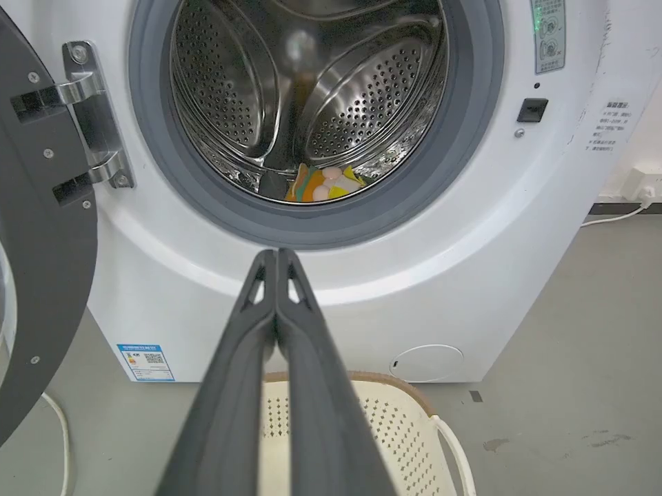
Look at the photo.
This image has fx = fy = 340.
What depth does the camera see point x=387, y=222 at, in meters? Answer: That's 0.401 m.
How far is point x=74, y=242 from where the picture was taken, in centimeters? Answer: It's roughly 28.3 cm from the lens.
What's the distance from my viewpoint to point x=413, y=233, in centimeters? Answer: Looks like 41.8 cm.
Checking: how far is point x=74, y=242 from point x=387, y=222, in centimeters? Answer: Around 32.5 cm, point to point.
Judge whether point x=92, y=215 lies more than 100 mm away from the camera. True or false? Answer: true
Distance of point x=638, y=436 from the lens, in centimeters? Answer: About 59.7 cm.
